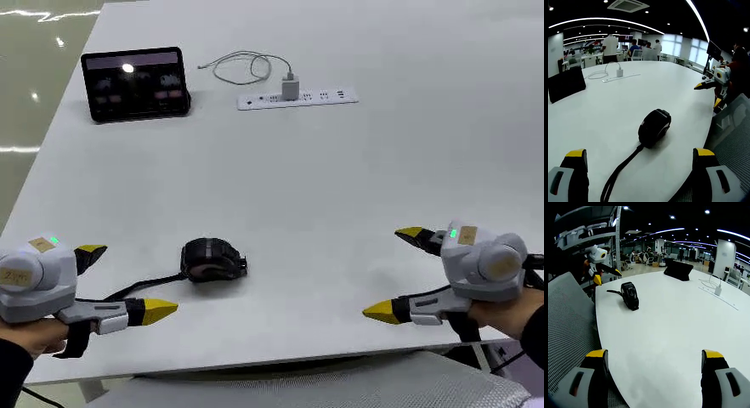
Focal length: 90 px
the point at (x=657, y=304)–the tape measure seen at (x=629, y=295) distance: 117 millimeters
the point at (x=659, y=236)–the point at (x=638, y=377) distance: 7266 millimeters
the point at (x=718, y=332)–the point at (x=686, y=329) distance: 116 millimeters
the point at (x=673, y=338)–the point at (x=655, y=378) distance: 118 millimeters
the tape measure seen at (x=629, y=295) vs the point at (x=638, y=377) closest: the point at (x=638, y=377)
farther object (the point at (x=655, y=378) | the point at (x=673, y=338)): the point at (x=673, y=338)
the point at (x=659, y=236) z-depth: 5055 millimeters
